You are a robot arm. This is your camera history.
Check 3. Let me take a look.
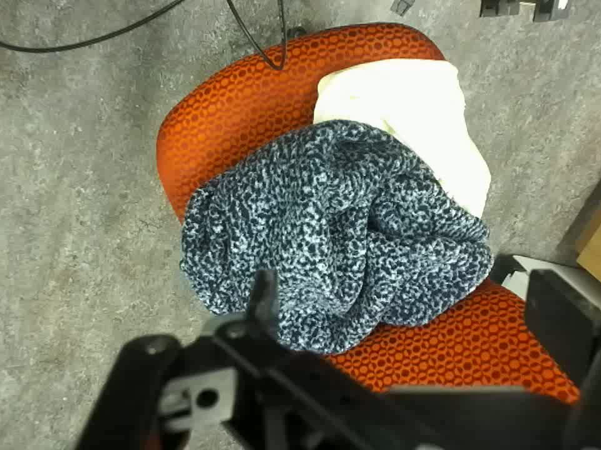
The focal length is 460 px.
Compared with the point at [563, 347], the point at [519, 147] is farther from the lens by 119.5 cm.
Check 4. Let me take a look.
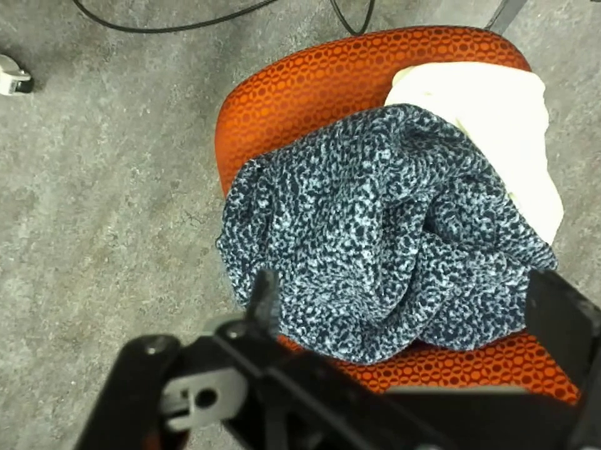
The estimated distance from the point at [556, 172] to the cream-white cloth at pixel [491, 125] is 70.3 cm.
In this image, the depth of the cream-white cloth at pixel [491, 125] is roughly 62.6 cm.
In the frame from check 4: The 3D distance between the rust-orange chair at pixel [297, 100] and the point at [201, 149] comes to 64.4 cm.
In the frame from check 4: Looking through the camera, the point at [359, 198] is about 52.3 cm away.
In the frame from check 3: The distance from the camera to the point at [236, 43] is 112.8 cm.
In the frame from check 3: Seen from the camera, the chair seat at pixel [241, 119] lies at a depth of 72.2 cm.
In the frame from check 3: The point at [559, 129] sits 130.3 cm from the camera.
